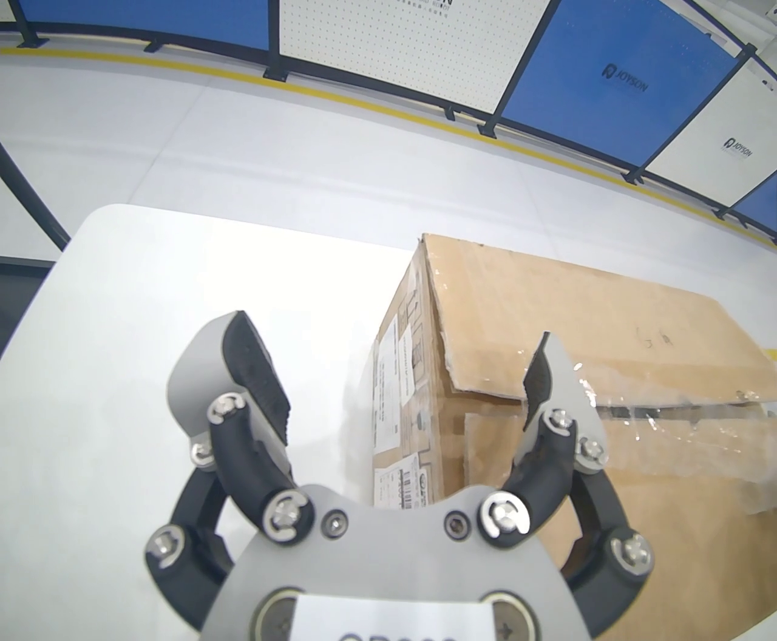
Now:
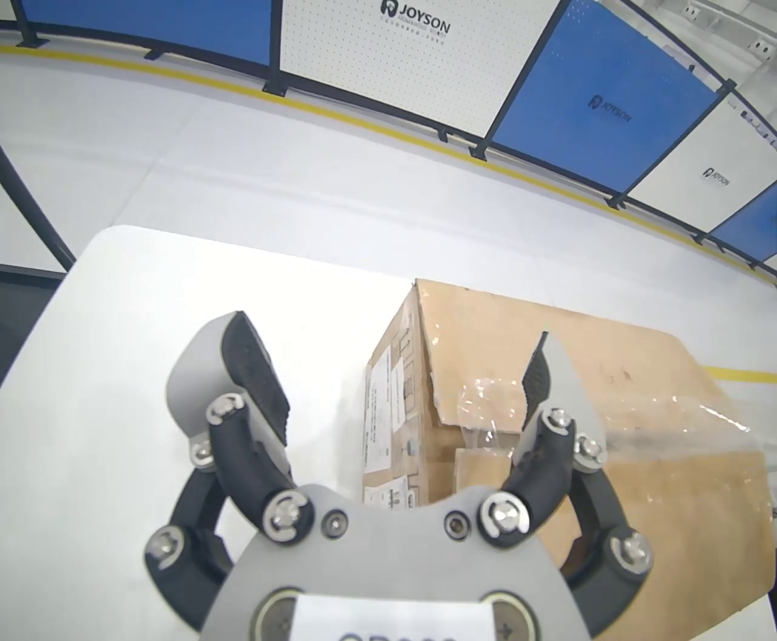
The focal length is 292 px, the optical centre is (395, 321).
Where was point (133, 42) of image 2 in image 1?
[132, 36]
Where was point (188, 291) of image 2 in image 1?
[184, 269]
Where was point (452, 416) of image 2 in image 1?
[467, 380]
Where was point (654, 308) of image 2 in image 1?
[675, 285]
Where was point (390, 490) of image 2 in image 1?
[399, 470]
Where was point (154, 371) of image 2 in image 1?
[150, 352]
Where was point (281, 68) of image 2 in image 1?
[282, 52]
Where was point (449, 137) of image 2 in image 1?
[456, 115]
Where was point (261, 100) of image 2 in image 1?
[262, 86]
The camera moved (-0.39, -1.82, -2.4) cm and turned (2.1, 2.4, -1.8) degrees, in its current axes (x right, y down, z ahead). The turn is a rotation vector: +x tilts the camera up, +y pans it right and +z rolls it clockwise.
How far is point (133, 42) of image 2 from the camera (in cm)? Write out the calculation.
Match in image 1: (132, 36)
Lens distortion: too large to triangulate
Estimated depth ≈ 150.0 cm
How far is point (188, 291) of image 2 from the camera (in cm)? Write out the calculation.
Match in image 1: (184, 269)
Lens distortion: small
Corrected for the turn = (184, 269) rotated by (-2.1, -2.4, 1.8) degrees = (168, 272)
Shift in x = 168 − 188 = -20 px
Pixels from centre = 168 − 395 = -227 px
Depth = (focal length × move right − pixels from centre × move ahead) ÷ shift = (292 × (-0.39) − (-227) × (-2.4)) ÷ (-20) = (-113.88 − 544.8) ÷ (-20) = -658.68 ÷ (-20) = 32.9 cm
